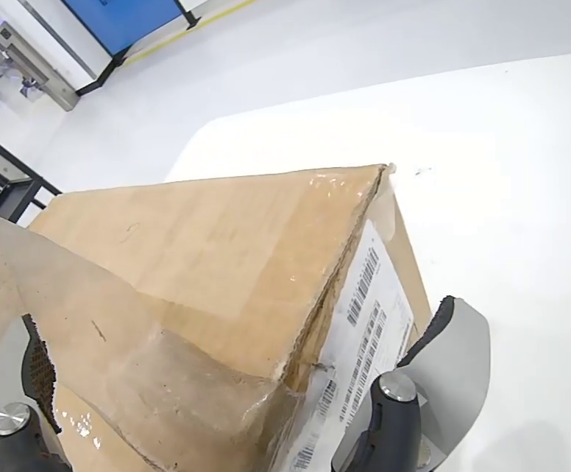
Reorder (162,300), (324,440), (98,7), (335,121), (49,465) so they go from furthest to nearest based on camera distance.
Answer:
(98,7)
(335,121)
(162,300)
(324,440)
(49,465)

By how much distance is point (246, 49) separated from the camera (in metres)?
2.517

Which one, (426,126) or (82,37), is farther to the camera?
(82,37)

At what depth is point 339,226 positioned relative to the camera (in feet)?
0.472

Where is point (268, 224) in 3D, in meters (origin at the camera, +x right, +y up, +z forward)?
(-0.010, 0.004, 0.162)

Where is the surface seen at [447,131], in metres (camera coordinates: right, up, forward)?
(0.148, 0.096, 0.365)

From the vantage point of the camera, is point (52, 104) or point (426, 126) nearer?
point (426, 126)

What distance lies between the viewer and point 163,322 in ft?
0.514

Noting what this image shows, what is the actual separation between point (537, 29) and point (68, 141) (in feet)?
12.655

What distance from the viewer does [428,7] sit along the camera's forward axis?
1.769m

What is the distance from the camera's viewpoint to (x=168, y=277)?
0.567 feet

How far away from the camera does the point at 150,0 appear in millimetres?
3450

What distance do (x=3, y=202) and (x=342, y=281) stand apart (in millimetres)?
1474

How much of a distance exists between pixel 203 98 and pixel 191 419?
2585 millimetres

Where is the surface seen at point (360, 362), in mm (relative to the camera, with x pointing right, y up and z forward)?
(31, -56, 153)

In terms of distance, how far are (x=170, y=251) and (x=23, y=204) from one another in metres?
1.201

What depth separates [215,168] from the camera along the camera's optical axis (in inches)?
20.60

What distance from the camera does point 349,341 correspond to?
0.473ft

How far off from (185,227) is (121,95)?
3.823 meters

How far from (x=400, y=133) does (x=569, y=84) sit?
5.61 inches

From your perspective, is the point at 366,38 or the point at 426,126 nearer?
the point at 426,126

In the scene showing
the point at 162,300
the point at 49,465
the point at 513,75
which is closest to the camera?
the point at 49,465

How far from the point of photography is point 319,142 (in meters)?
0.445
